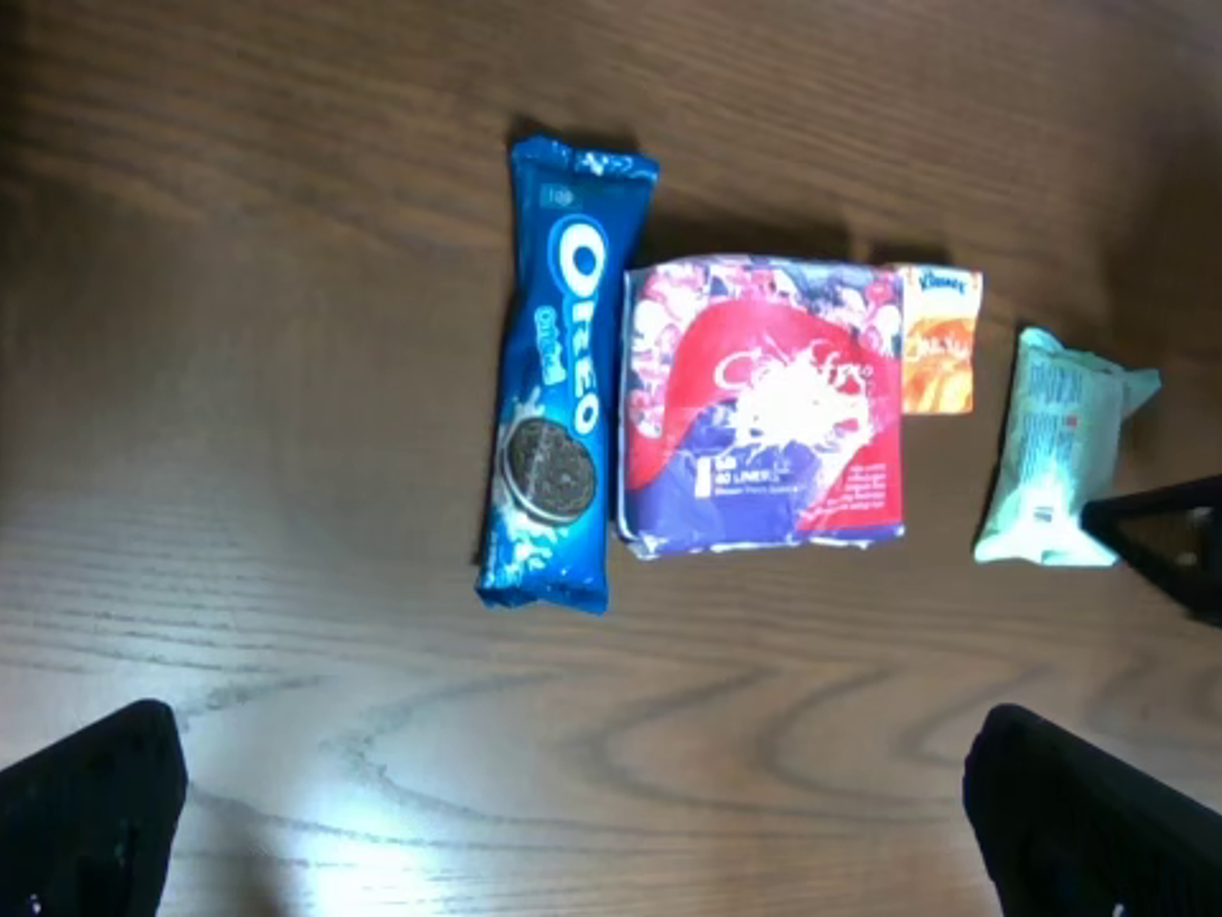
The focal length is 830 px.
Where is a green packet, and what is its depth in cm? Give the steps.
Location: (1075, 398)
Edge pixels: (1047, 563), (1091, 356)
Apparent size = sqrt((1091 - 1047)^2 + (563 - 356)^2) = 212 px
Real size: about 11.9 cm
Distance = focal length * real size / apparent size = 830 * 11.9 / 212 = 46.6 cm
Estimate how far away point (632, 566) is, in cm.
39.3
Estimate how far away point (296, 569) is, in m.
0.342
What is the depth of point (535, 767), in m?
0.387
